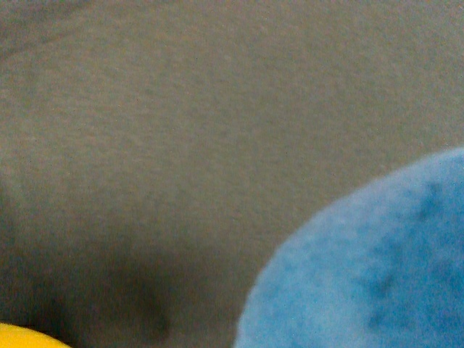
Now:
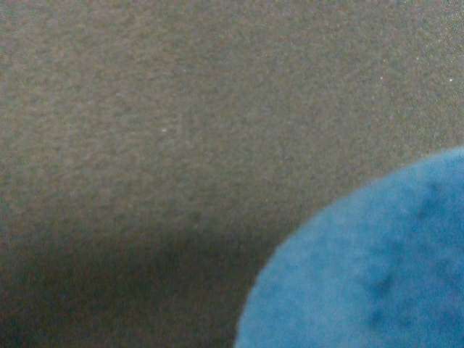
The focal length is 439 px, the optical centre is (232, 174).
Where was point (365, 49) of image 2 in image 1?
out of view
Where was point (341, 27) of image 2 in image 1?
out of view
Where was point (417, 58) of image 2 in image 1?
out of view
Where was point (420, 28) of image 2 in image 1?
out of view
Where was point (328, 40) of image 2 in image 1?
out of view
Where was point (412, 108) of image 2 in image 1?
out of view
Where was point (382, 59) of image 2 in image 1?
out of view
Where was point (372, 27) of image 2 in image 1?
out of view
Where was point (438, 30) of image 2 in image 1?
out of view
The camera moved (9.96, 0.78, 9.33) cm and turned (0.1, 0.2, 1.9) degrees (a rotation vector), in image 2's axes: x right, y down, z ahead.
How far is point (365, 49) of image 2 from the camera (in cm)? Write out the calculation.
Match in image 1: out of view, so can't triangulate
Depth ~ 13.4 cm
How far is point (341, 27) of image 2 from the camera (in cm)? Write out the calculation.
Match in image 1: out of view, so can't triangulate
Depth ~ 13.4 cm
